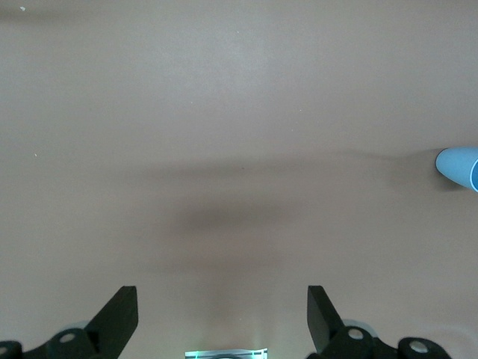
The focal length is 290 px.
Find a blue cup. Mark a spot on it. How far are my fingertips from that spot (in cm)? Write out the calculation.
Where the fingertips would meet: pixel (223, 292), depth ≈ 16.4 cm
Blue cup: pixel (457, 164), depth ≈ 52.4 cm
Forward = object depth - fingertip depth = 52.4 - 16.4 = 36.0 cm
Right of the fingertips ≈ 40.5 cm
Down from the fingertips ≈ -9.6 cm
Straight-line distance = √(forward² + right² + down²) = √(36.0² + 40.5² + (-9.6)²) = 55.0 cm
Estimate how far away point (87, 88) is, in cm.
51.6
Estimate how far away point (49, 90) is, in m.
0.514
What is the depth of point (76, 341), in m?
0.102
